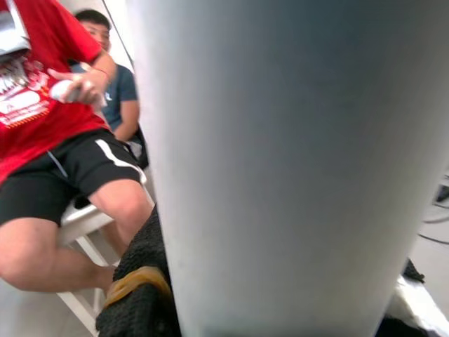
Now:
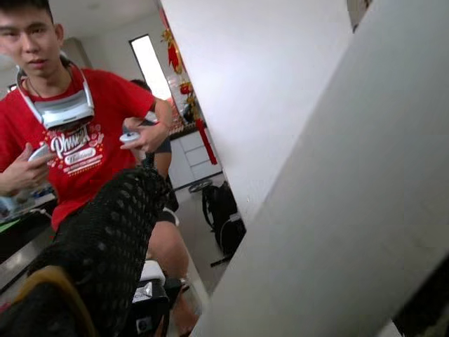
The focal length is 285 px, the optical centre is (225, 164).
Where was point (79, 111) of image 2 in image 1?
[8, 42]
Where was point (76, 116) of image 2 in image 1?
[5, 49]
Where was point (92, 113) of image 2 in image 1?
[28, 45]
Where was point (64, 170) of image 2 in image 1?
[1, 120]
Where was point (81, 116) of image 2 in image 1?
[12, 48]
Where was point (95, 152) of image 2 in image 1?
[38, 98]
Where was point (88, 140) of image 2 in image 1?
[26, 81]
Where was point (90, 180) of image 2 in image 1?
[36, 133]
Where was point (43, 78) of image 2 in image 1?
out of view
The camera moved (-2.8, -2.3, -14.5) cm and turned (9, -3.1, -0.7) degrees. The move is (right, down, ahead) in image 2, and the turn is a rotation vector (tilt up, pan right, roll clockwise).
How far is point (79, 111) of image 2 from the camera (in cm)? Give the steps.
Match in image 1: (8, 42)
Lens distortion: small
Corrected for the turn = (8, 42) rotated by (-9, 3.1, 0.7) degrees = (43, 93)
Disparity in x = 43 − 79 = -36 px
Pixels from centre = 43 − 225 = -182 px
Depth = (focal length × move right − pixels from centre × move ahead) ÷ disparity = (285 × (-2.8) − (-182) × (-14.5)) ÷ (-36) = (-798 − 2639) ÷ (-36) = -3437 ÷ (-36) = 95.5 cm
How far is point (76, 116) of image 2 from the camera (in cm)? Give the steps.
Match in image 1: (5, 49)
Lens distortion: small
Corrected for the turn = (5, 49) rotated by (-9, 3.1, 0.7) degrees = (39, 99)
Disparity in x = 39 − 76 = -37 px
Pixels from centre = 39 − 225 = -186 px
Depth = (focal length × move right − pixels from centre × move ahead) ÷ disparity = (285 × (-2.8) − (-186) × (-14.5)) ÷ (-37) = (-798 − 2697) ÷ (-37) = -3495 ÷ (-37) = 94.5 cm
